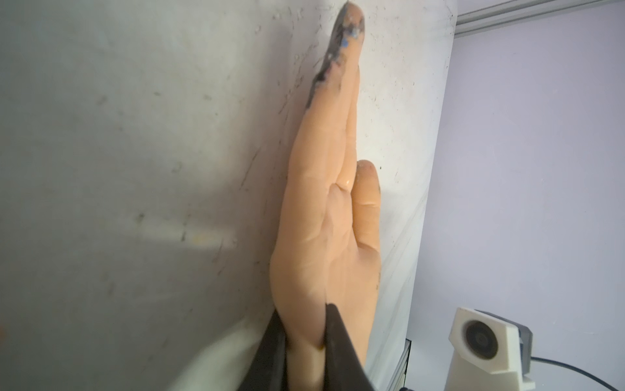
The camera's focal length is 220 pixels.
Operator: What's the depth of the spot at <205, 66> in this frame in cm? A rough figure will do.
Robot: roughly 7 centimeters
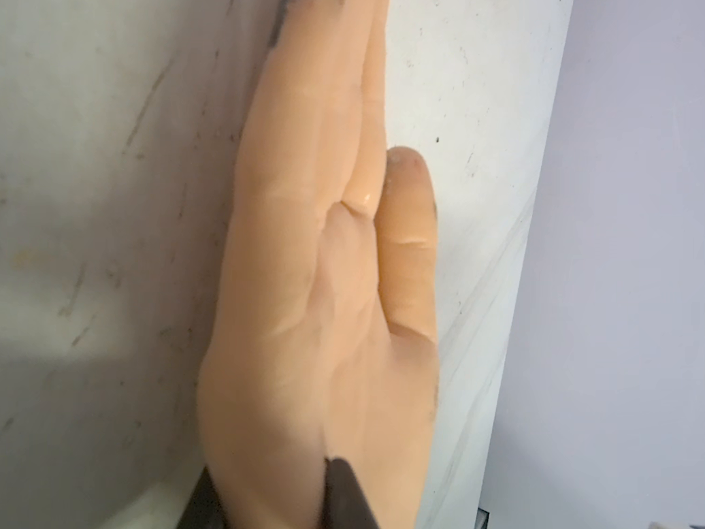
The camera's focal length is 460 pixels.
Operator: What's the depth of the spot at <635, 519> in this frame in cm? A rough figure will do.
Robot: roughly 55 centimeters
